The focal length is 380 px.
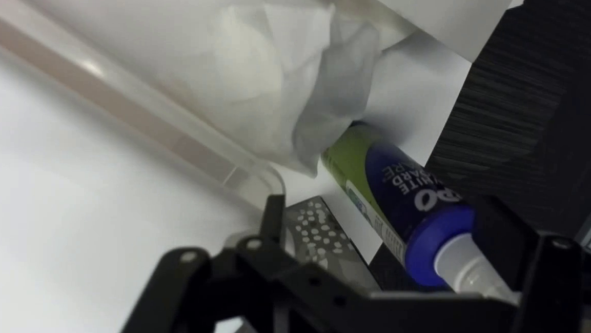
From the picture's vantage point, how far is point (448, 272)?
18.6 cm

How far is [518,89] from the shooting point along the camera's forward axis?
1.320 meters

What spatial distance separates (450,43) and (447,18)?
1.6 cm

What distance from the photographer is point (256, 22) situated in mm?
248

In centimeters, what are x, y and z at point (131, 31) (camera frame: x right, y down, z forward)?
(-9.9, -8.2, 23.3)

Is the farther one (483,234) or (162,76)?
(162,76)

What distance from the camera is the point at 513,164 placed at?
1481 mm

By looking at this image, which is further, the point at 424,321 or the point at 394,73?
the point at 394,73

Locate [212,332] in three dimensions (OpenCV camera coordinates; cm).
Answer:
(-2.5, 5.1, 11.6)

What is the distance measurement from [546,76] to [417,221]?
57.28 inches

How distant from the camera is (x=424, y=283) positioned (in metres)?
0.202

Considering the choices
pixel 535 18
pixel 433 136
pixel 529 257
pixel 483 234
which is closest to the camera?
pixel 529 257

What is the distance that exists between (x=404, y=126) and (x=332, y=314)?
0.268m

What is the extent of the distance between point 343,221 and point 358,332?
0.277 m

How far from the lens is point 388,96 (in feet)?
1.007

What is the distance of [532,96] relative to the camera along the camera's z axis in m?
1.353

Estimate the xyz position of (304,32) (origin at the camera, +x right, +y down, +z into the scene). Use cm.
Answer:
(0.5, -7.8, 21.9)

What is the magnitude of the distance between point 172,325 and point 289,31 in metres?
0.179

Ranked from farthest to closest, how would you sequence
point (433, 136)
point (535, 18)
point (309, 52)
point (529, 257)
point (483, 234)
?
point (535, 18), point (433, 136), point (309, 52), point (483, 234), point (529, 257)

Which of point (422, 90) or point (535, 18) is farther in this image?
point (535, 18)

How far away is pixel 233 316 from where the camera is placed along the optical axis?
118 millimetres

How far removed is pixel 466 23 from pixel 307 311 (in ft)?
0.724

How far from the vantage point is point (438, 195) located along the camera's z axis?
0.203 meters
